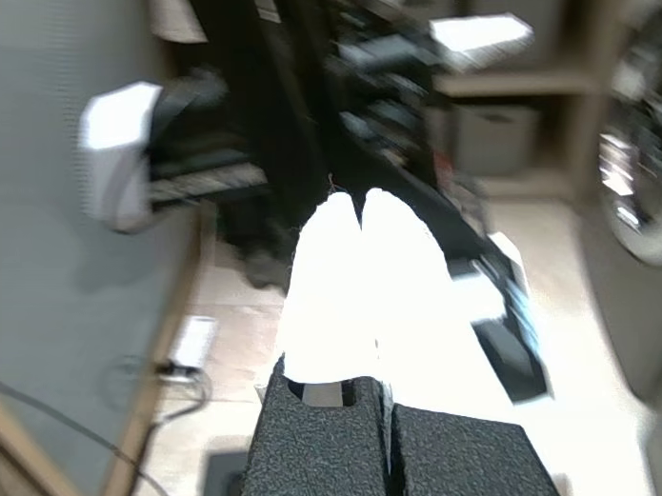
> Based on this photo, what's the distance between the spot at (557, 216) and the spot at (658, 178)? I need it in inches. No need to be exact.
Best guess: 27 inches.
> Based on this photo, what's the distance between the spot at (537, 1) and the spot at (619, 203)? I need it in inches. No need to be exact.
Best guess: 22 inches.
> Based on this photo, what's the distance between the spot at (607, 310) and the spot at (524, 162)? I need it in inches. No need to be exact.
Best guess: 23 inches.
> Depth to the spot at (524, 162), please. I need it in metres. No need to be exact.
It's 2.05 metres away.
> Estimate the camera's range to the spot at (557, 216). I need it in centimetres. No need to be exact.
It's 204 centimetres away.
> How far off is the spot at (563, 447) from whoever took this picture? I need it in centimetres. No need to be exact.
About 152 centimetres.
